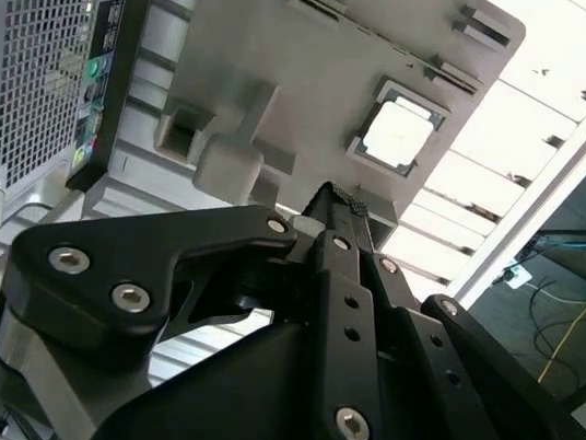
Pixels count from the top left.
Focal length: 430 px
**Question:** Give me the depth of pixel <559, 298>. Give it in centimeters.
**Answer:** 140.3 cm

**Question:** How distant is the grey plastic fixture tray @ <289, 72> from the grey computer case @ <36, 72>, in centimeters?
**Answer:** 16.6 cm

**Question:** Pixel <549, 382>: how much farther than the pale slatted metal table @ <528, 117>, in centimeters?
**Answer:** 127.1 cm

**Question:** What depth does the camera see the grey computer case @ <36, 72> at, in centimeters?
**Answer:** 23.1 cm

**Question:** Say whether the grey plastic fixture tray @ <289, 72> is located less than 20 cm from the camera that shot this. Return a boolean.
**Answer:** False

**Question:** Which of these is closer to the viewer: the small square cpu @ <399, 130> or pixel <441, 213>?
**Answer:** The small square cpu @ <399, 130>

